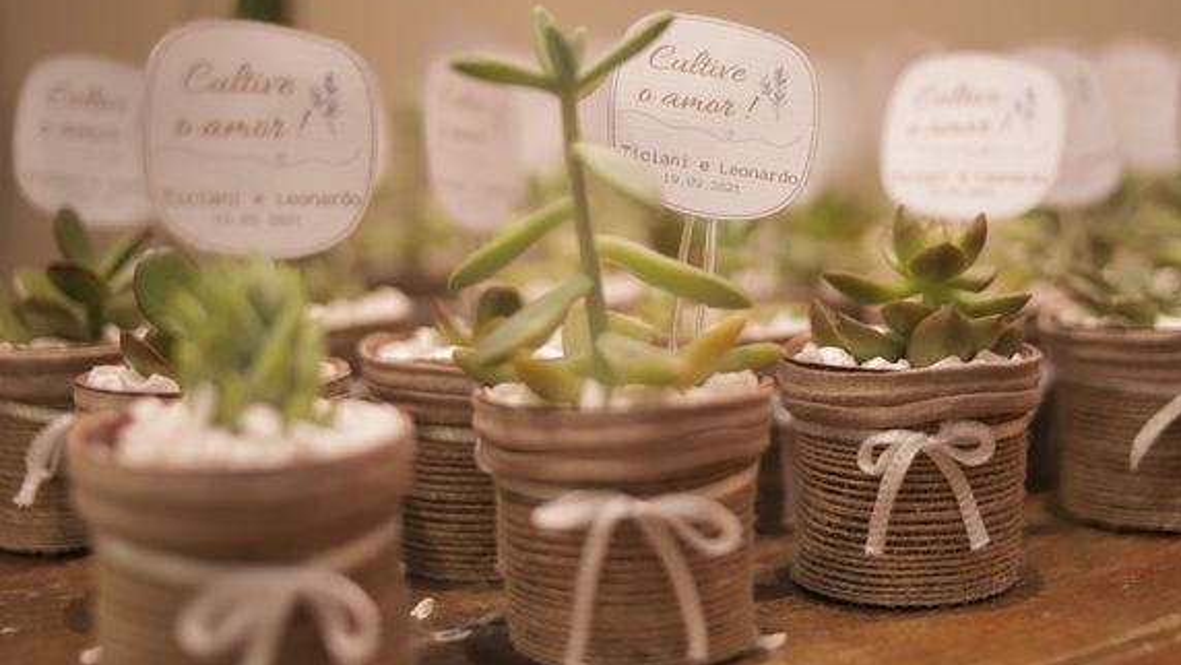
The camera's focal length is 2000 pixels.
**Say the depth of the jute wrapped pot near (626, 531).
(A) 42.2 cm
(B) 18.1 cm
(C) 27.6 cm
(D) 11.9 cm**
A

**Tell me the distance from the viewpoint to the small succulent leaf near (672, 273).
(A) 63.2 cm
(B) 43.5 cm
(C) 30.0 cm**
B

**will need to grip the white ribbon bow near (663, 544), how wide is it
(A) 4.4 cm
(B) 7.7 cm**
A

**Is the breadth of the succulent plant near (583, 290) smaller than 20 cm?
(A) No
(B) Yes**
B

